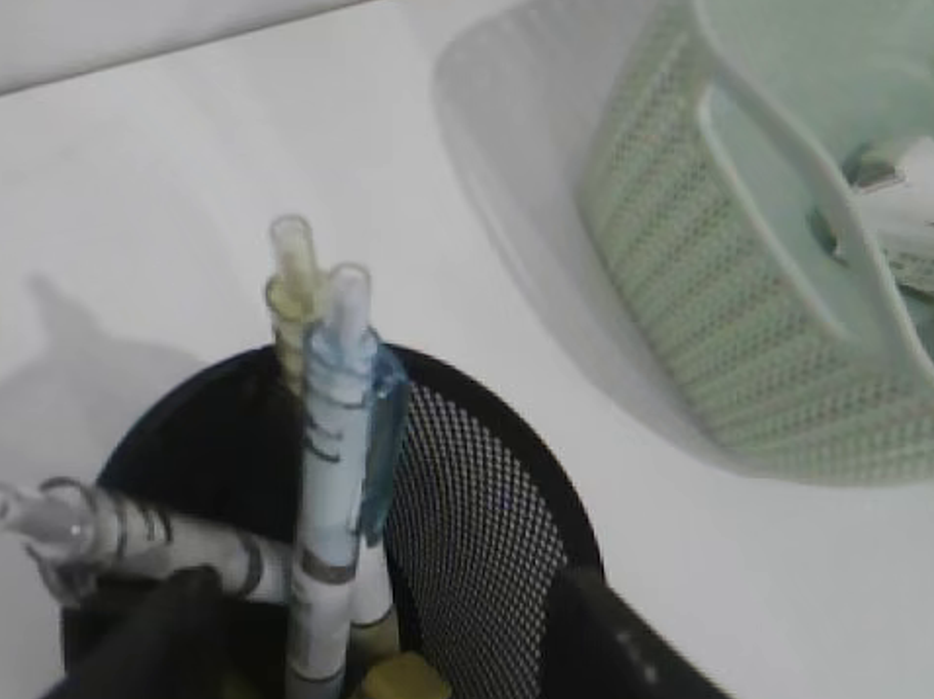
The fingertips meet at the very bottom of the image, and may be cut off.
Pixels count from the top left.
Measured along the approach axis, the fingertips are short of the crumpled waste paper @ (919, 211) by 20.7cm.
